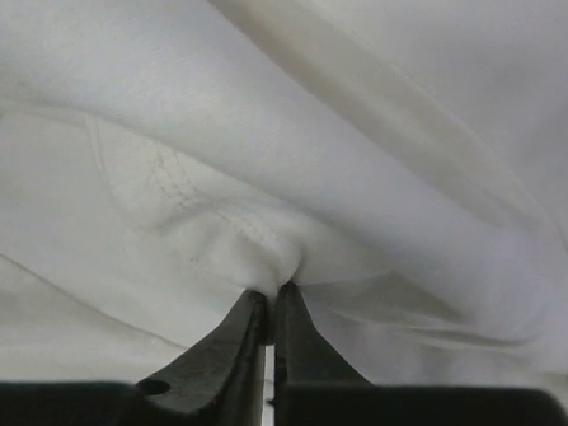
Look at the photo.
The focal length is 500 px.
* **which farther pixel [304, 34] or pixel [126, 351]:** pixel [126, 351]
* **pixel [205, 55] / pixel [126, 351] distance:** 10.1 centimeters
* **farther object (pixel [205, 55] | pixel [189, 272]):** pixel [189, 272]
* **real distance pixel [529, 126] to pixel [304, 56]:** 5.2 centimeters
